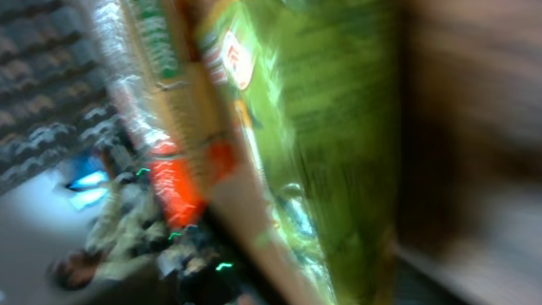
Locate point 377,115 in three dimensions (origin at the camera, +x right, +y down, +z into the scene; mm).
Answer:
(31, -11, 89)

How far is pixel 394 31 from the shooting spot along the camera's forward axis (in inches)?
3.49

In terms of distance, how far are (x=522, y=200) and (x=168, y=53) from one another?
0.620ft

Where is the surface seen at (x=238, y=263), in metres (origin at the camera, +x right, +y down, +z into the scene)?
(-0.043, 0.148, 0.408)

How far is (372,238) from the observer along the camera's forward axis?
3.71 inches

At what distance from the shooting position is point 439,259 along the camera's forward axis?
0.124 m

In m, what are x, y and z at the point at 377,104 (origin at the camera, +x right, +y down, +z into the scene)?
(0.031, -0.014, 0.089)

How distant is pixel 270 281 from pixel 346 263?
0.299m

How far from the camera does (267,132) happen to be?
0.096 m

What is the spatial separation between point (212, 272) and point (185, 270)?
0.034 meters

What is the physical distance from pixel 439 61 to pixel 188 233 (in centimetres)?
42.0

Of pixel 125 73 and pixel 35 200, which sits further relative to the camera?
pixel 35 200

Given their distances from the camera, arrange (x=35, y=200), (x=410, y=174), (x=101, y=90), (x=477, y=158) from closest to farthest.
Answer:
(x=477, y=158)
(x=410, y=174)
(x=101, y=90)
(x=35, y=200)

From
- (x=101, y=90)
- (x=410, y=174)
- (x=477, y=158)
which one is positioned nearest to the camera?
(x=477, y=158)

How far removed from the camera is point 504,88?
7.7cm

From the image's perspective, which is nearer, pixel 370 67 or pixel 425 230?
pixel 370 67

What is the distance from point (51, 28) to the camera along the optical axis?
36.2 centimetres

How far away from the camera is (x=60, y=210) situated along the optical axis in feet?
8.811

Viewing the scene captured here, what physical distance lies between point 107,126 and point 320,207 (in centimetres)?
44.3

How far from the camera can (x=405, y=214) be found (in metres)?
0.127

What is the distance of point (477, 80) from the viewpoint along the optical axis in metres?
0.081

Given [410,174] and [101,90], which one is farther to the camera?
[101,90]
